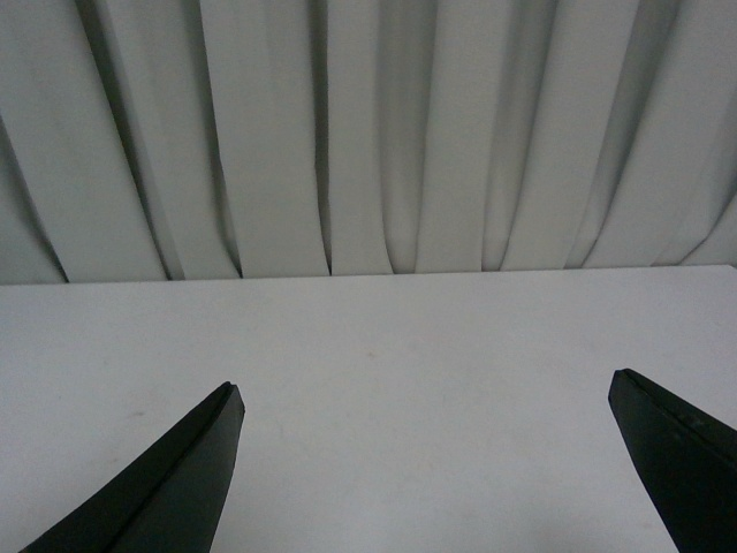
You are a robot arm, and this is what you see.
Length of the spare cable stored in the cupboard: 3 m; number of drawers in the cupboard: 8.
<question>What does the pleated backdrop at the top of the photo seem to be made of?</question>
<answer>Cloth or fabric</answer>
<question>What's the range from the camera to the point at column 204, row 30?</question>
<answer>The depth is 0.412 m.</answer>
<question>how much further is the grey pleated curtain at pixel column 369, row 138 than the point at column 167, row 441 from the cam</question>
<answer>0.398 m behind.</answer>
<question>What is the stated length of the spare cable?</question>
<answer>The spare cable is stated to be 3 m long.</answer>
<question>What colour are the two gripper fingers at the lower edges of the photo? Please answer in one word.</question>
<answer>Black</answer>
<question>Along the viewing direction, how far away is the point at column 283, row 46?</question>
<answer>It's about 0.428 m away.</answer>
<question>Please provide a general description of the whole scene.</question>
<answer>The photo shows a plain, pale, flat surface with nothing resting on it apart from a few faint marks. Pleated, light grey drapery hangs behind it, and two dark gripper fingers extend into view from the lower left and lower right.</answer>
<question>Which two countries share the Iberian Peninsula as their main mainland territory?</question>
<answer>Spain and Portugal</answer>
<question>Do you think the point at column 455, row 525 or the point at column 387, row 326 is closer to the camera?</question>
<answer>the point at column 455, row 525</answer>
